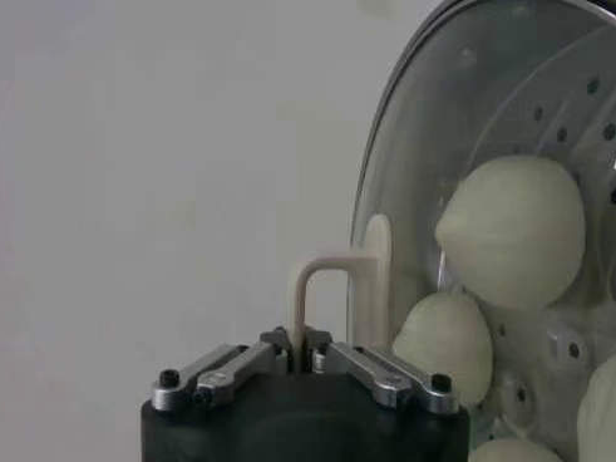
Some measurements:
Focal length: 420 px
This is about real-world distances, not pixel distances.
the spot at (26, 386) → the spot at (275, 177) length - 40.6 centimetres.
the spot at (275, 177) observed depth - 52.7 centimetres.
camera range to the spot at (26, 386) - 48.3 centimetres.
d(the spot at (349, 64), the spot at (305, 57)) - 5.8 centimetres.
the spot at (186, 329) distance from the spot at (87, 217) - 18.9 centimetres.
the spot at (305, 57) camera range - 53.8 centimetres.
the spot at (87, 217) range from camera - 50.2 centimetres.
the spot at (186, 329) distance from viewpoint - 50.6 centimetres.
